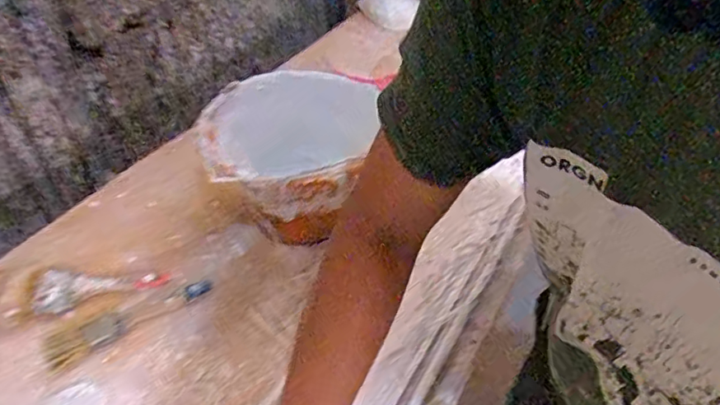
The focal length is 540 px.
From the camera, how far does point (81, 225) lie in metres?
0.787

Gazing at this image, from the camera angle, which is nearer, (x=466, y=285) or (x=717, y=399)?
(x=717, y=399)

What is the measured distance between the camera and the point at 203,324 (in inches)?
26.56

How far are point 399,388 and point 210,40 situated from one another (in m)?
1.263

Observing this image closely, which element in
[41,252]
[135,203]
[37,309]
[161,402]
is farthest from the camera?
[135,203]

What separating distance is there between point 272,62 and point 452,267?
1298 mm

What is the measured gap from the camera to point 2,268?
2.321 feet

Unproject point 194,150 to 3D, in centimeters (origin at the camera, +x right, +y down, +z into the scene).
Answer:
(-26.8, -8.5, 87.9)

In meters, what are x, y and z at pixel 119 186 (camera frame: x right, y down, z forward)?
(-0.376, -0.025, 0.850)

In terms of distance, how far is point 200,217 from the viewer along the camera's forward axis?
79.9 centimetres

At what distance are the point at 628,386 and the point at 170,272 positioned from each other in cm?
56.8

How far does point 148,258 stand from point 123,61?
783mm

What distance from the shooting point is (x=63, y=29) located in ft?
3.835

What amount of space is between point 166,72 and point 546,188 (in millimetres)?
1350

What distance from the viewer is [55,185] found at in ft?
4.400

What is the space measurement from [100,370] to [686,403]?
1.905 feet

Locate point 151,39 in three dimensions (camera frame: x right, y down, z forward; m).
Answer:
(-0.522, -0.408, 1.365)

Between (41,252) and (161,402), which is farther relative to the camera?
(41,252)

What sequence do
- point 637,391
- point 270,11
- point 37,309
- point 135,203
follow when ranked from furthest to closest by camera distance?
point 270,11, point 135,203, point 37,309, point 637,391

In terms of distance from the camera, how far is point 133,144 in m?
1.487

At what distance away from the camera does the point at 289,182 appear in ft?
2.026

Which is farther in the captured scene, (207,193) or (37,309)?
(207,193)

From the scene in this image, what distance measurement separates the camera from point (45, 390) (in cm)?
60.4
